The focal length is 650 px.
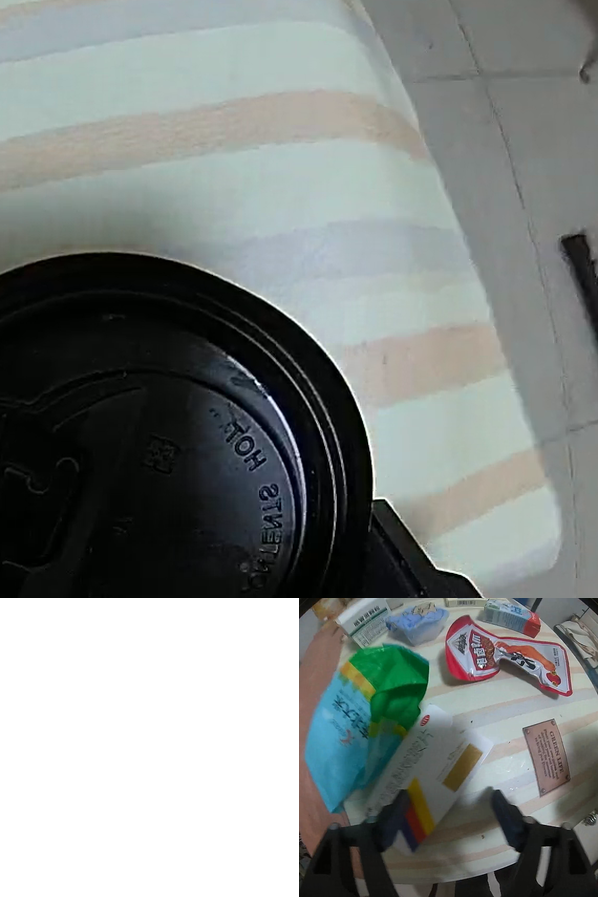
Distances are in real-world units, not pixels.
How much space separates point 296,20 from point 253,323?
9.6 centimetres

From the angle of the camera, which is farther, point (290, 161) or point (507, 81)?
point (507, 81)

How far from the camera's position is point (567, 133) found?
1.122 meters

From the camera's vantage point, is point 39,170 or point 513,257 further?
point 513,257

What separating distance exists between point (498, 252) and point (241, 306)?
986mm

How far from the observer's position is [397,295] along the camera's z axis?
0.533 feet

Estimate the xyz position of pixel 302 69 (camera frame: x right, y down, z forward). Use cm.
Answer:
(0.3, -6.0, 16.3)

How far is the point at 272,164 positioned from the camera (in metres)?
0.156

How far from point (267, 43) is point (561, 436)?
0.998 metres

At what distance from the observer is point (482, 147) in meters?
1.066

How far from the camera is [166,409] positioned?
10.5 centimetres

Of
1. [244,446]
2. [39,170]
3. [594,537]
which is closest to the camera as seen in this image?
[244,446]

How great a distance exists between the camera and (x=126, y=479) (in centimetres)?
10.2

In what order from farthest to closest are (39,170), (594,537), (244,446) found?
1. (594,537)
2. (39,170)
3. (244,446)

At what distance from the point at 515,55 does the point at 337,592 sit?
1211 millimetres

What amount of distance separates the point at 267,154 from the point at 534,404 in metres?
0.954

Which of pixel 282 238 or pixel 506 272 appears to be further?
pixel 506 272

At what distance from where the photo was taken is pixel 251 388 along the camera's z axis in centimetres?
11.0

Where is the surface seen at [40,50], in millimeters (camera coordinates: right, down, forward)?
(-63, -65, 147)

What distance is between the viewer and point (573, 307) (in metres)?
1.049

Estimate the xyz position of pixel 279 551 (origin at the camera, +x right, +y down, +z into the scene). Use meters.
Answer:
(-0.002, 0.043, 0.107)

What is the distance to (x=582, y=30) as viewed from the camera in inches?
46.53

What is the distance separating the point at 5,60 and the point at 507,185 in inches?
40.38
